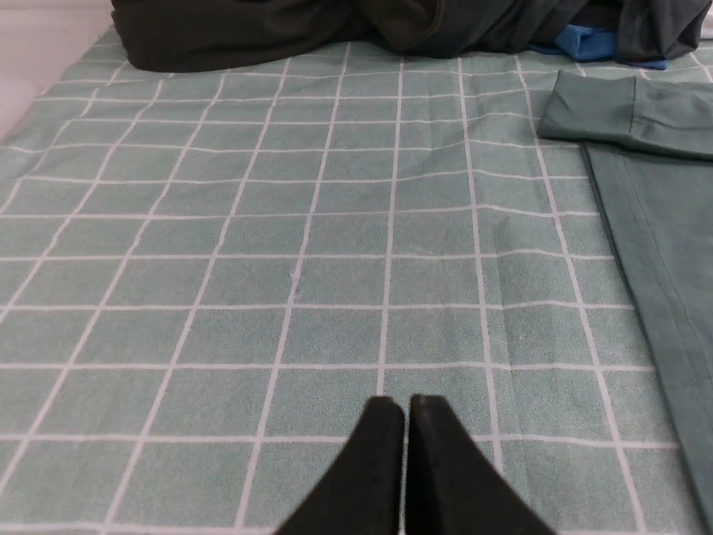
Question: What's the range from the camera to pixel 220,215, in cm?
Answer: 40.4 centimetres

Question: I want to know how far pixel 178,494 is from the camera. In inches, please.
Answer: 10.2 inches

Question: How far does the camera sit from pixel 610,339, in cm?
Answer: 30.2 centimetres

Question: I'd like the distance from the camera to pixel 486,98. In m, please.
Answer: 0.501 metres

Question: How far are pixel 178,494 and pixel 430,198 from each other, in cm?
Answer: 22.1 centimetres

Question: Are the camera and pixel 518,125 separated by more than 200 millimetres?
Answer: yes

